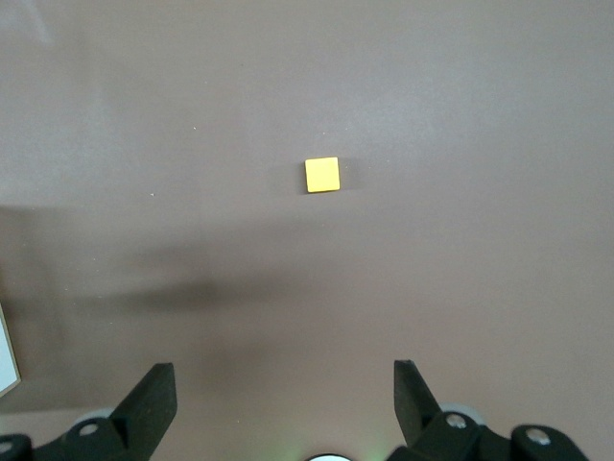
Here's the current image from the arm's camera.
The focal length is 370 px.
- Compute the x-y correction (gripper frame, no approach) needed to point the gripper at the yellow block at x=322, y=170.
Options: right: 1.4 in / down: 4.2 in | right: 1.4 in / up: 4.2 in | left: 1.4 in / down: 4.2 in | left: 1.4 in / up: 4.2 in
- right: 1.4 in / up: 4.2 in
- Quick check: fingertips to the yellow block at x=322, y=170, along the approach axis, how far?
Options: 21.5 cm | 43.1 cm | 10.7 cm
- 43.1 cm
